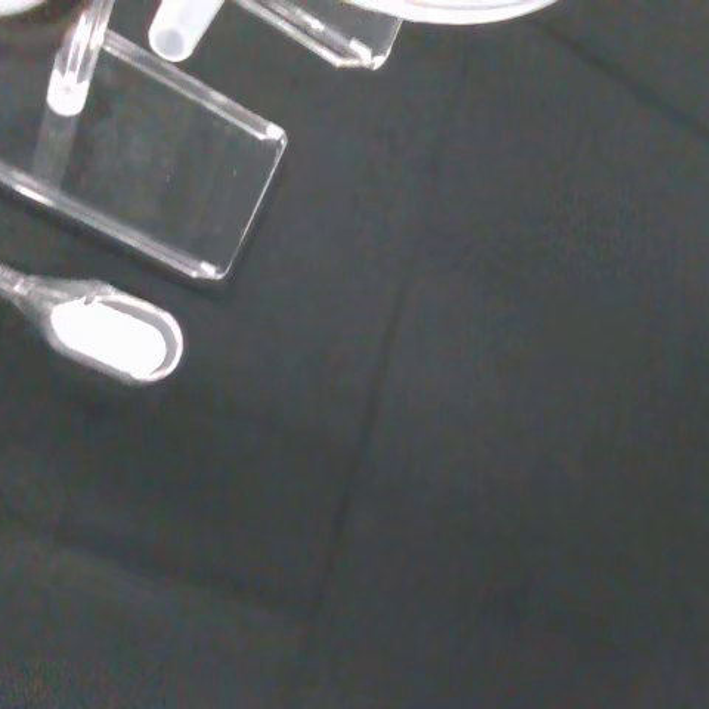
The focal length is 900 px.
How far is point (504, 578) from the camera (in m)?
0.485
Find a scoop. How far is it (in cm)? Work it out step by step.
Pixel: (102, 328)
Opposite edges: (58, 352), (89, 281)
Size in the image = √((89 - 58)² + (352 - 281)²) = 77 px
True size ≈ 3.5 cm
Distance = focal length × true size / size in the image = 900 × 3.5 / 77 = 40.9 cm
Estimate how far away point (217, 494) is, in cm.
42.1
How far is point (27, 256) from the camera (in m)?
0.407
